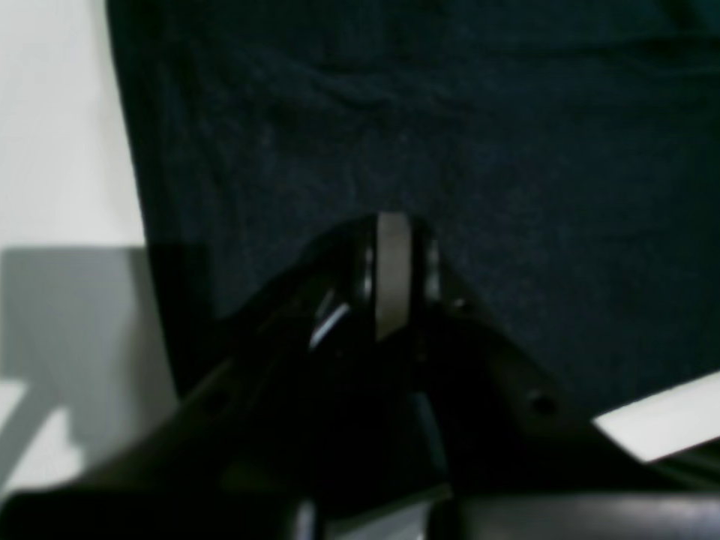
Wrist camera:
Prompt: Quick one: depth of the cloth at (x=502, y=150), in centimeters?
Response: 13.3 cm

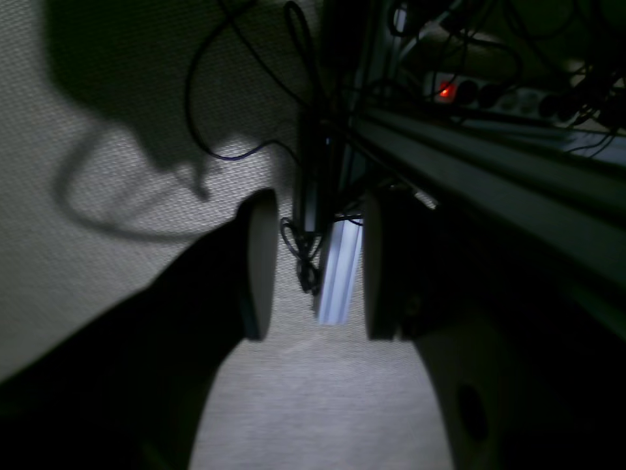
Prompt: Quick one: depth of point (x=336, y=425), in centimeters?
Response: 91.7 cm

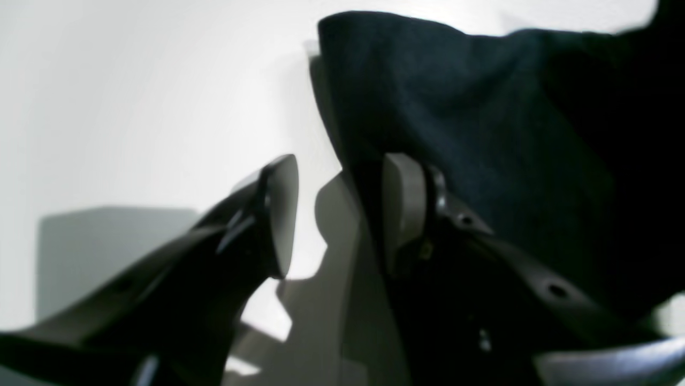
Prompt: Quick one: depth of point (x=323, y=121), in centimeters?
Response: 14.9 cm

